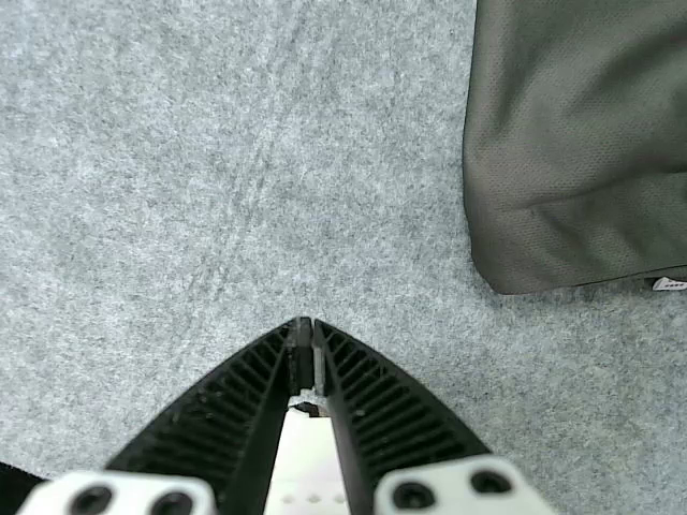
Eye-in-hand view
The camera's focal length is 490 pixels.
<question>the depth at the spot at pixel (578, 90)?
(A) 5.7 cm
(B) 20.8 cm
(C) 10.9 cm
(D) 40.0 cm</question>
<answer>B</answer>
<question>how far the dark shirt located at (580, 141) from the spot at pixel (578, 90)
(A) 4.2 cm
(B) 2.1 cm</question>
<answer>B</answer>
<question>which one is more distant the spot at pixel (243, 410) or the spot at pixel (128, 200)
(A) the spot at pixel (243, 410)
(B) the spot at pixel (128, 200)</question>
<answer>B</answer>
<question>What's the distance from my viewpoint to the dark shirt located at (580, 141)?
(A) 14.3 cm
(B) 21.2 cm</question>
<answer>B</answer>
<question>Is the spot at pixel (110, 115) less than 50 cm away from where the picture was taken?
(A) No
(B) Yes</question>
<answer>B</answer>
<question>In this picture, how far from the camera is the spot at pixel (47, 405)?
(A) 52.2 cm
(B) 24.4 cm
(C) 11.4 cm
(D) 111.9 cm</question>
<answer>B</answer>
